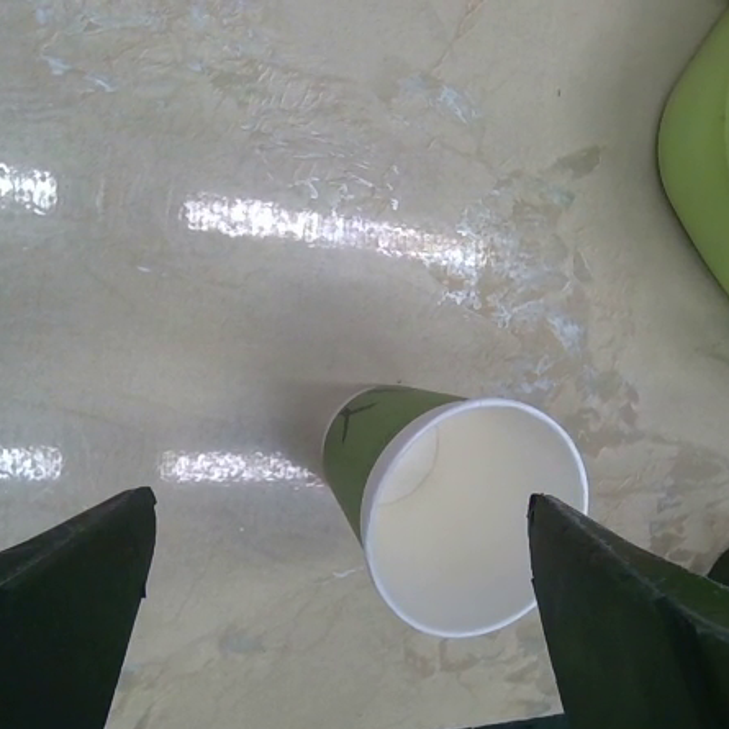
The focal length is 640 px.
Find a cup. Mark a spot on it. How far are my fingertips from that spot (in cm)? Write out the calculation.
Where the fingertips would meet: at (338, 504), depth ~ 14.8 cm
Cup: at (454, 508), depth ~ 31.1 cm
Ahead = object depth - fingertip depth = 31.1 - 14.8 = 16.3 cm
Right of the fingertips ~ 4.7 cm
Down from the fingertips ~ 2.9 cm
Distance = sqrt(ahead**2 + right**2 + down**2) = sqrt(16.3**2 + 4.7**2 + 2.9**2) = 17.2 cm
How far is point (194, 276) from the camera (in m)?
0.28
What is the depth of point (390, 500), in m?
0.33
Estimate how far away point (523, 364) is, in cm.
34.7
